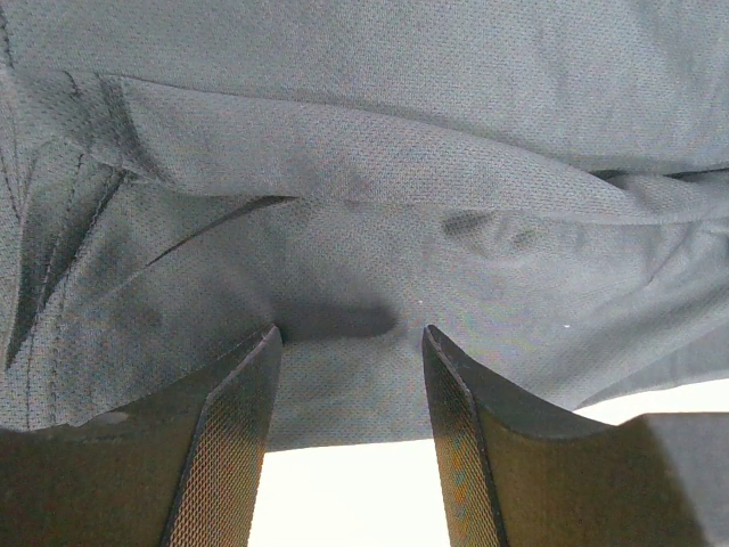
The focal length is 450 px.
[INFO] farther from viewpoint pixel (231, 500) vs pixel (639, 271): pixel (639, 271)
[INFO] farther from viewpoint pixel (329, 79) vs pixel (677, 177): pixel (677, 177)
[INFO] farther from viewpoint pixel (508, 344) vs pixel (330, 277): pixel (508, 344)
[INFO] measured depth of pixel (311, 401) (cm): 16
